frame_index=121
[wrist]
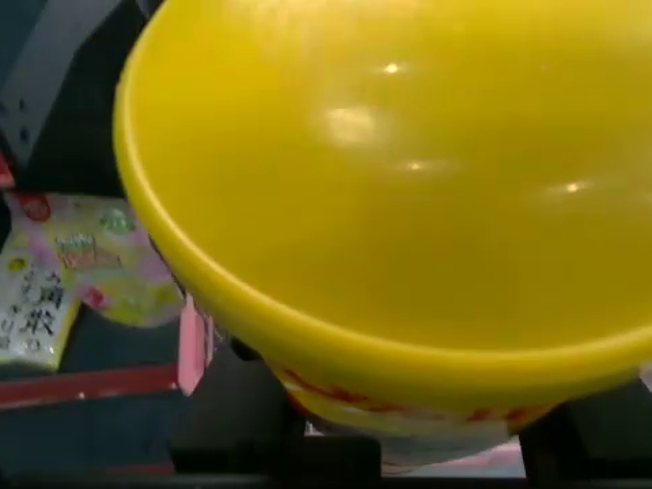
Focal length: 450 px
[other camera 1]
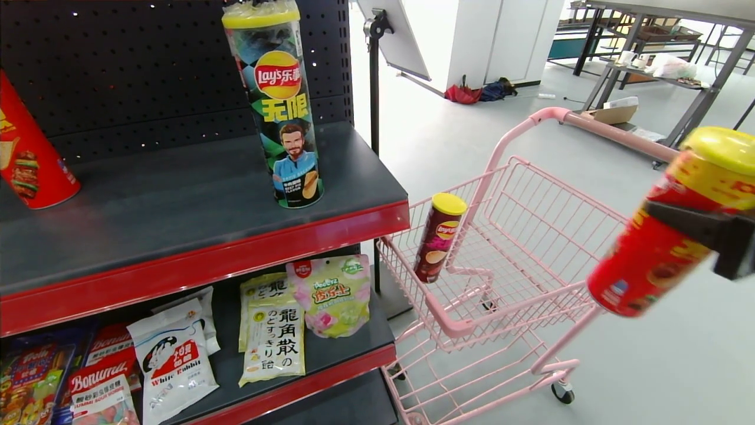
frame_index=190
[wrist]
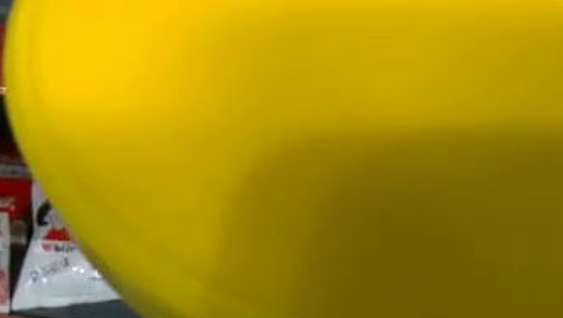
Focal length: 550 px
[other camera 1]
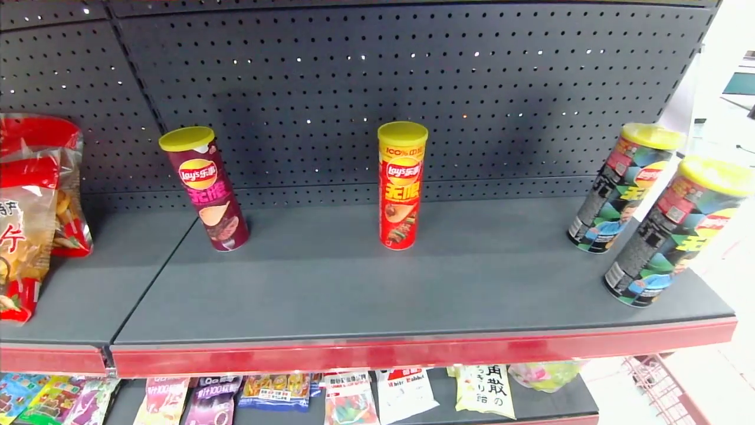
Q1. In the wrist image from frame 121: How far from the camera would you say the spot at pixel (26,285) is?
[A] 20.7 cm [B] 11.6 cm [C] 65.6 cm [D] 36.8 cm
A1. [C] 65.6 cm

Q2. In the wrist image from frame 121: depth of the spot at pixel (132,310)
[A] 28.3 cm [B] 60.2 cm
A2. [B] 60.2 cm

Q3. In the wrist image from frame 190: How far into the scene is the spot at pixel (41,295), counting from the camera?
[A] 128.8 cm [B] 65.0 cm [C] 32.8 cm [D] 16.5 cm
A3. [B] 65.0 cm

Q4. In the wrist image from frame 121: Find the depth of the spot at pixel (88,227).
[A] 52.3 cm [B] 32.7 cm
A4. [A] 52.3 cm

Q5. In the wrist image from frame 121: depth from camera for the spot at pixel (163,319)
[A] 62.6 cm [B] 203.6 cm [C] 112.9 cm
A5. [A] 62.6 cm

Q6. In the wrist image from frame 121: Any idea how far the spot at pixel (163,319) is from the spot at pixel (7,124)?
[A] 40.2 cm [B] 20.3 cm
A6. [A] 40.2 cm

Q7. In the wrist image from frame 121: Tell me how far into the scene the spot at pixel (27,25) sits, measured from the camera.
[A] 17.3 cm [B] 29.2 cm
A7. [B] 29.2 cm

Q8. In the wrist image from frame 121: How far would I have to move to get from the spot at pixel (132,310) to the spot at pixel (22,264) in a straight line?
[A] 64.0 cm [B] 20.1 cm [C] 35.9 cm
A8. [B] 20.1 cm

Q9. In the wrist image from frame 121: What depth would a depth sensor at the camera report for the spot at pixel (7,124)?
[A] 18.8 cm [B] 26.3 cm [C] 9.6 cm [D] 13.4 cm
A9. [B] 26.3 cm

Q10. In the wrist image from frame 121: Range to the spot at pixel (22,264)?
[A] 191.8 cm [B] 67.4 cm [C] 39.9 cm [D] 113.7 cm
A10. [B] 67.4 cm

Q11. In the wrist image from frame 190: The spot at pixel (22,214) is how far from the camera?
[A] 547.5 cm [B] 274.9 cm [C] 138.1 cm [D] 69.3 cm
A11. [D] 69.3 cm

